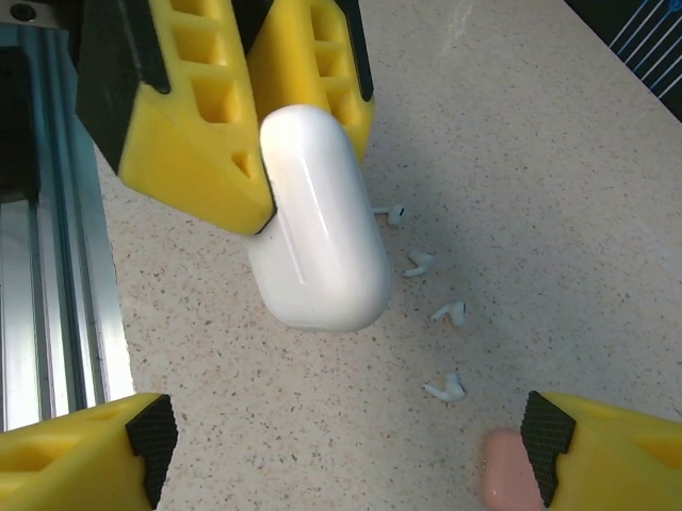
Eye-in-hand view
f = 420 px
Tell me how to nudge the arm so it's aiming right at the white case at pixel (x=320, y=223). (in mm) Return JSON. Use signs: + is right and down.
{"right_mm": -7, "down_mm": -38}
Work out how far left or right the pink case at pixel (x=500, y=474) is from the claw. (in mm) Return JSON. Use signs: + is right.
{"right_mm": 111}
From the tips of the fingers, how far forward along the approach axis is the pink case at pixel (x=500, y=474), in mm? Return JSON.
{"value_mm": 130}
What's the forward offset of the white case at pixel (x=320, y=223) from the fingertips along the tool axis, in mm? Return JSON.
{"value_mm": 21}
